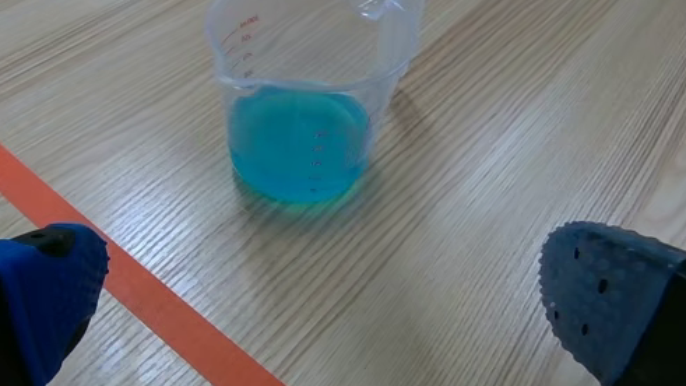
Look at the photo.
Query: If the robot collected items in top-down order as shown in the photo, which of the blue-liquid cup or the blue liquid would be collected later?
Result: The blue liquid
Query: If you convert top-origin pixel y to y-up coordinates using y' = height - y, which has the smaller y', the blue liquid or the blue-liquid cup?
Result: The blue liquid
